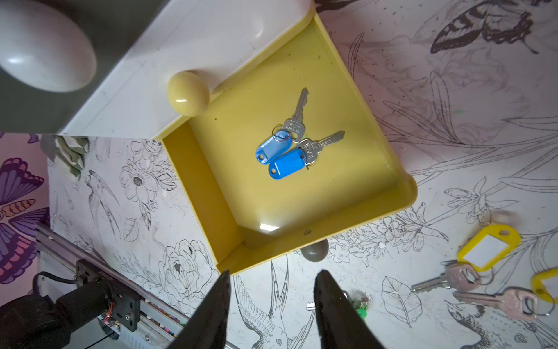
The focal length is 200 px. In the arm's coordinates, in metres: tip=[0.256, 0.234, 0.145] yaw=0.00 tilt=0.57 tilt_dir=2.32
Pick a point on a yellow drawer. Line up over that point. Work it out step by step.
Yellow drawer: pixel (302, 208)
Where the gripper would land: (323, 213)
Gap right in the image: about -0.025 m
Gap up in the image: about 0.003 m
Image right, in the arm's axes = (cos(yaw), sin(yaw)) = (cos(0.00), sin(0.00)) = (1.000, 0.000)
Image up, in the arm's axes = (-sin(yaw), cos(yaw)) = (0.000, 1.000)
Move = gap right * image right + gap up * image up = -0.025 * (1.000, 0.000) + 0.003 * (0.000, 1.000) = (-0.025, 0.003) m
Goal = tip + move = (0.256, 0.234) + (-0.025, 0.003) = (0.231, 0.237) m
Length of the move = sqrt((-0.025)^2 + 0.003^2) = 0.025 m
Lined up before the move (within 0.02 m)? 0.025 >= 0.02, so no
